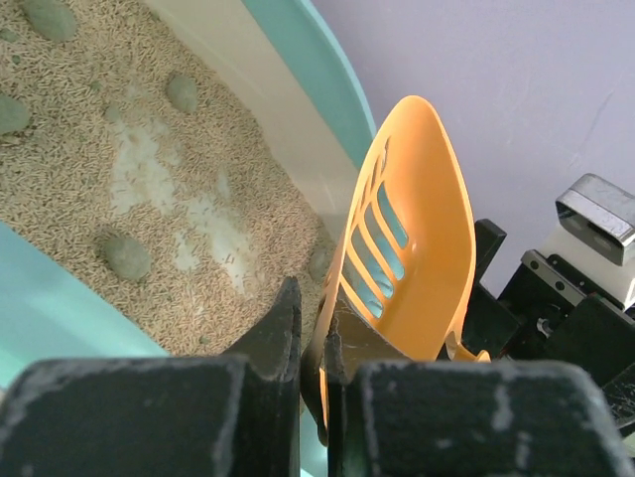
I'm trying to tell which is farther from the camera, the spot at column 585, row 89 or the litter box @ column 327, row 79.
spot at column 585, row 89
Which is the closer of the two, the spot at column 25, row 151 or the spot at column 619, row 357?
spot at column 619, row 357
So which is further, the spot at column 154, row 455 or the spot at column 117, row 163?
spot at column 117, row 163
When you look at this photo, can you tell me which of the two, the spot at column 107, row 400 or the spot at column 342, row 148, is positioned farther away from the camera that took it?
spot at column 342, row 148
Please compute the straight-line distance between the spot at column 117, row 163 and the spot at column 619, row 357. I need it in mm. Just the number.
374
Could you tell me how far apart the litter box @ column 327, row 79 and the spot at column 107, row 400 really are? I need it in mm. Just the number.
347
